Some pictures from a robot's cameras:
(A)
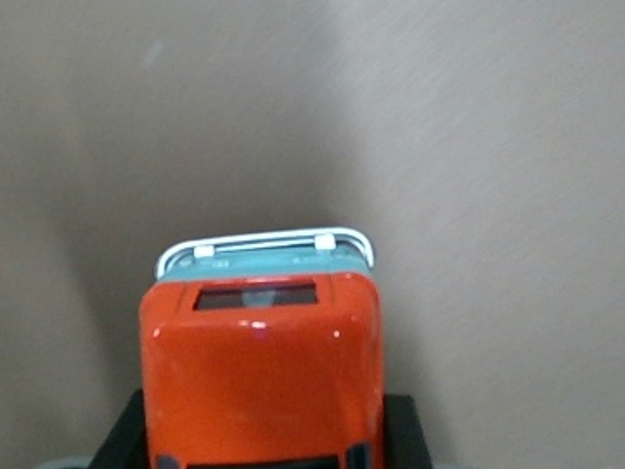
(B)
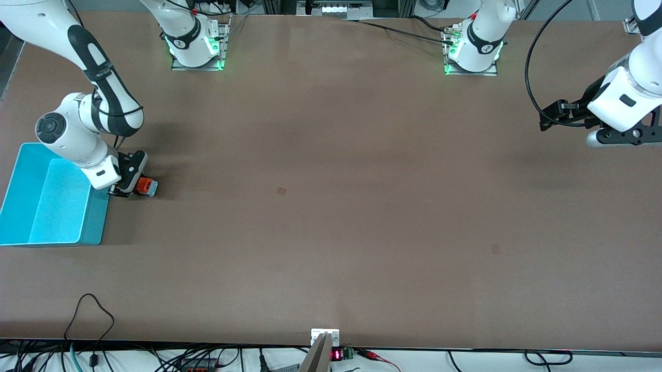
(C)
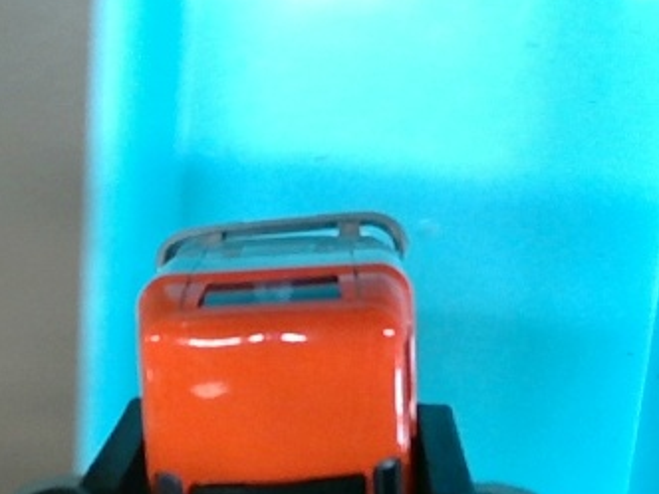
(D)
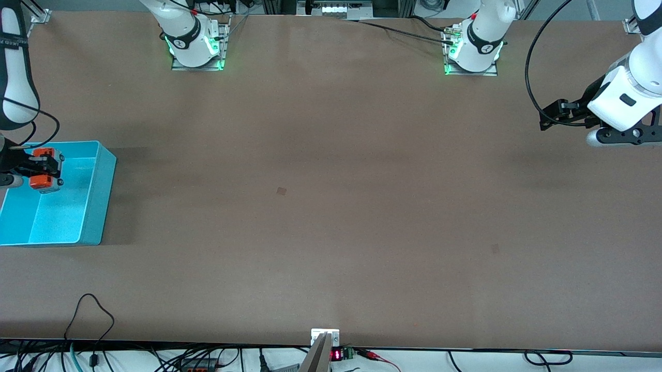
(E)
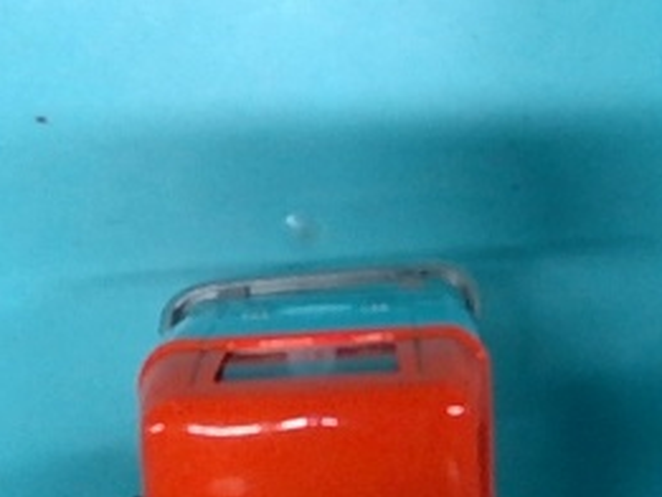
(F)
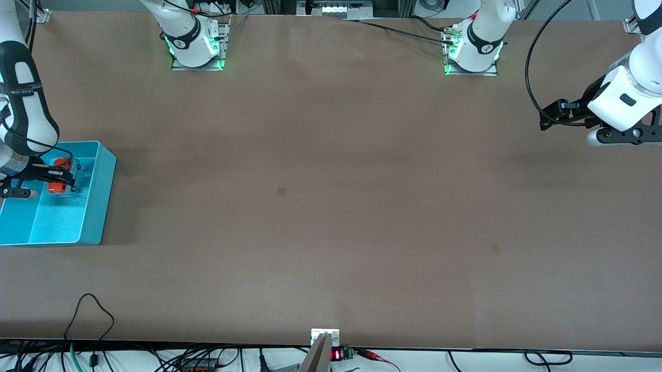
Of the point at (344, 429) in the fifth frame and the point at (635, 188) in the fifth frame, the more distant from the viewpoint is the point at (635, 188) in the fifth frame.
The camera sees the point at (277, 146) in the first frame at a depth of 167 millimetres.
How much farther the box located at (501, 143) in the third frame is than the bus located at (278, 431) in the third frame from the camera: 209 millimetres.
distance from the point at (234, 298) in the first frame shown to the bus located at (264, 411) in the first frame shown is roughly 21 millimetres
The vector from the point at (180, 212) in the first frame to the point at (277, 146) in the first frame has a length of 29 millimetres.
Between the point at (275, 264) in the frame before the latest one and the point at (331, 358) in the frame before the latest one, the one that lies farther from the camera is the point at (275, 264) in the frame before the latest one.
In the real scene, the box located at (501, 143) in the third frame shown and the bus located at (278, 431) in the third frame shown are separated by 236 millimetres, point to point.
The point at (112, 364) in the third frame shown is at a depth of 260 millimetres.
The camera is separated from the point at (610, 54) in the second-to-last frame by 187 millimetres.
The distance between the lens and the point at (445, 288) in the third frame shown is 342 millimetres.
